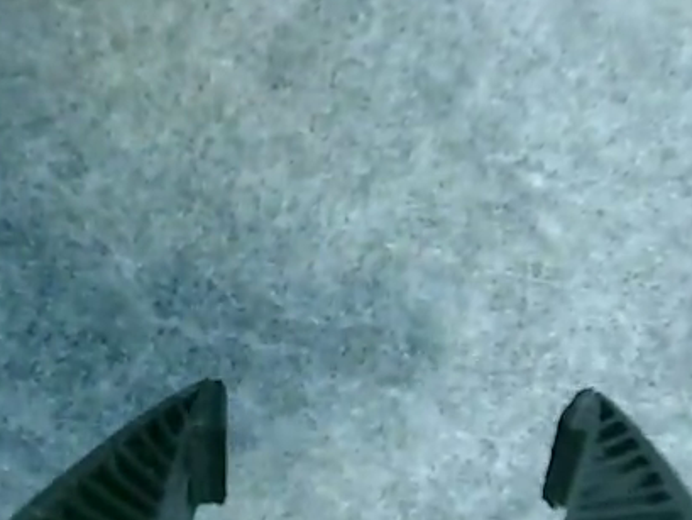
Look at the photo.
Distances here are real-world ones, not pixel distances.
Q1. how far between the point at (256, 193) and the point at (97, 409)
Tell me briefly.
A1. Straight line: 5.6 centimetres.

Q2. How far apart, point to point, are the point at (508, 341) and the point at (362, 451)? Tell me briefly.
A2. Looks like 4.0 centimetres.

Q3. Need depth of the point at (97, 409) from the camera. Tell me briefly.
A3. That's 15.3 centimetres.

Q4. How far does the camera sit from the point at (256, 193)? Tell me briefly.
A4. Looks like 16.7 centimetres.

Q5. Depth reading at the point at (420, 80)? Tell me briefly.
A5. 18.0 centimetres from the camera.

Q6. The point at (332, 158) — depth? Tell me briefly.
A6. Close to 17.2 centimetres.

